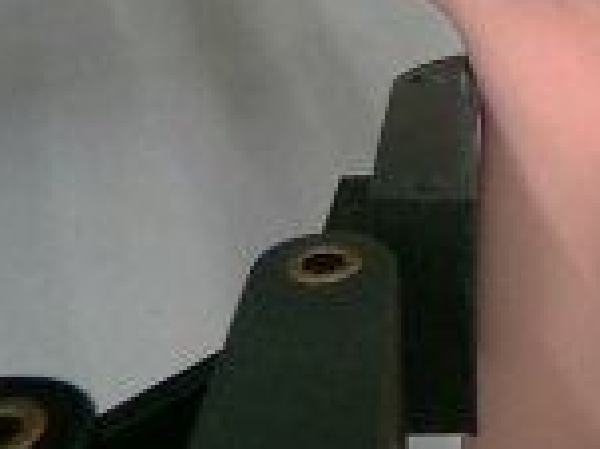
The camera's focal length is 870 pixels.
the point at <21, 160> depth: 0.238 m.
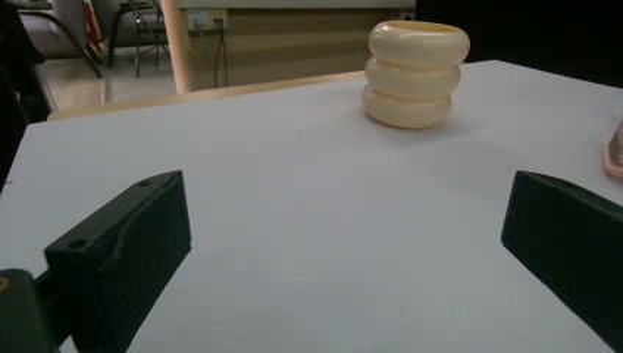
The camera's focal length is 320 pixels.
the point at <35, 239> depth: 0.198 m.
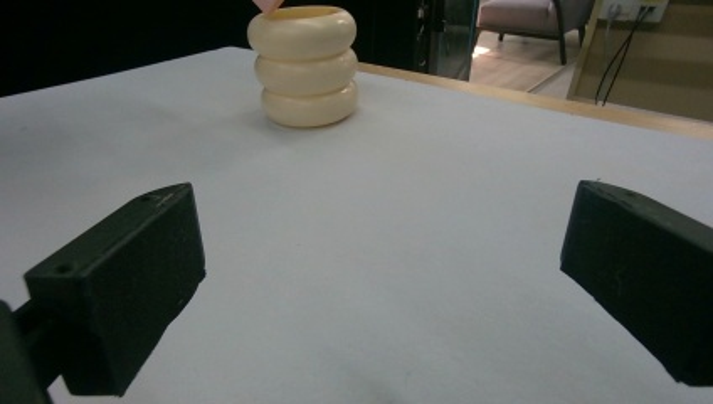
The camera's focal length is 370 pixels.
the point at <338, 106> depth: 0.360 m.
